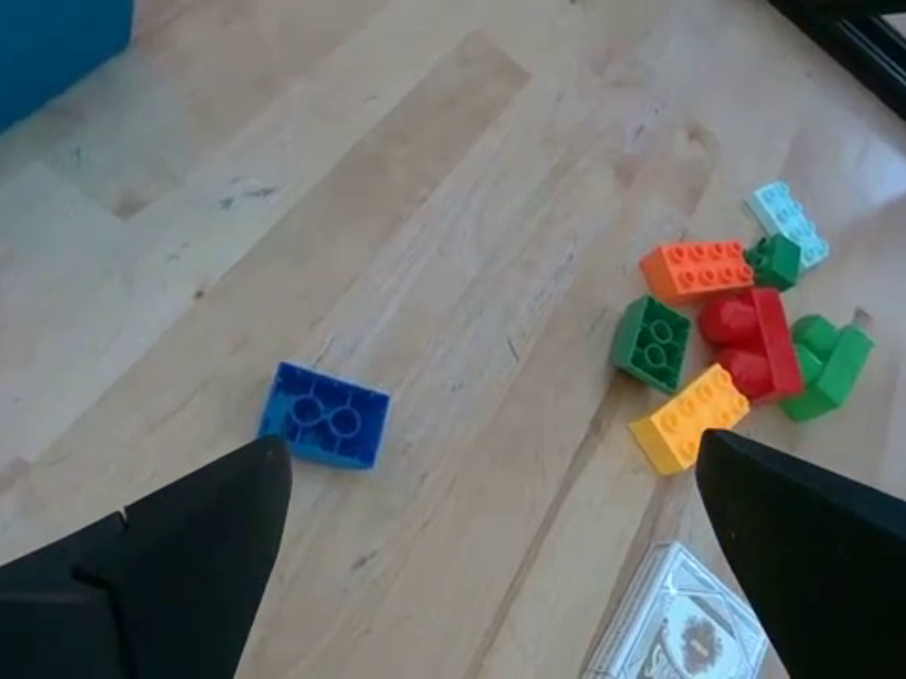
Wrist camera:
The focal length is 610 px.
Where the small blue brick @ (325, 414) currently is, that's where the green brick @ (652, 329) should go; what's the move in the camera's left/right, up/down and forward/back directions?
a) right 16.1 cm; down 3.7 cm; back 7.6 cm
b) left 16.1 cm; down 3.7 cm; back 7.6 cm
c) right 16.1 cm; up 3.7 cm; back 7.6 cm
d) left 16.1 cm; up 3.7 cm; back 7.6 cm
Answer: b
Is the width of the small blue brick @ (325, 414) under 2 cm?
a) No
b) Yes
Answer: a
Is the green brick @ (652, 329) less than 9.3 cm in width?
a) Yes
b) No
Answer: a
